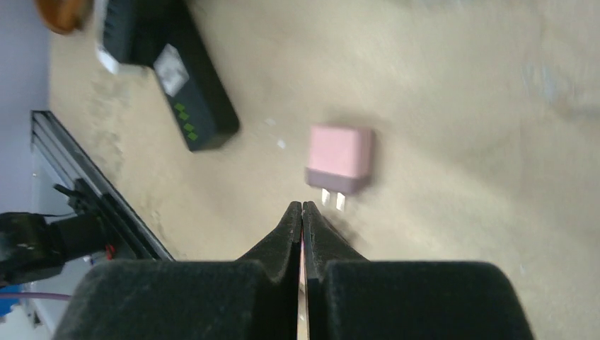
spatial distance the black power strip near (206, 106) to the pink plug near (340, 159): 135 mm
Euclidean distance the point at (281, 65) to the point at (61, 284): 658 mm
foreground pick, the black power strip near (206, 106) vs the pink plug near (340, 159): The pink plug
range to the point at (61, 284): 603 mm
